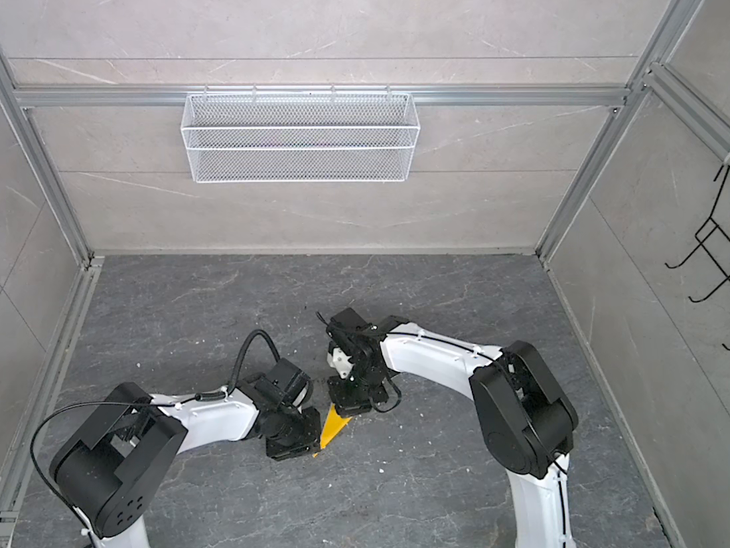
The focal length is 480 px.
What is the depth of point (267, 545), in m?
0.803
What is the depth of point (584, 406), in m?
0.966
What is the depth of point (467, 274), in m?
1.194
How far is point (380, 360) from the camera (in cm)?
72.7
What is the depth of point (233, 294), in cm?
115.5
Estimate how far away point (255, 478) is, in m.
0.873
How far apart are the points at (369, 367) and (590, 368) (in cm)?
62.5
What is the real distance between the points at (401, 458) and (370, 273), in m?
0.467
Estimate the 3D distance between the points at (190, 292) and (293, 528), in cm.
57.6
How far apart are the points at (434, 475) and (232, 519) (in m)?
0.368
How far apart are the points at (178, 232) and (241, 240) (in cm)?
16.2
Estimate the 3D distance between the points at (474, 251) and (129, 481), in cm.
106.3
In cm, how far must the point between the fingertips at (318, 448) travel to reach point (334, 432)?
4.5
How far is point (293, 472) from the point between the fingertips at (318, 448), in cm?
6.4
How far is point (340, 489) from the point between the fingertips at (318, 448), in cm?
8.1
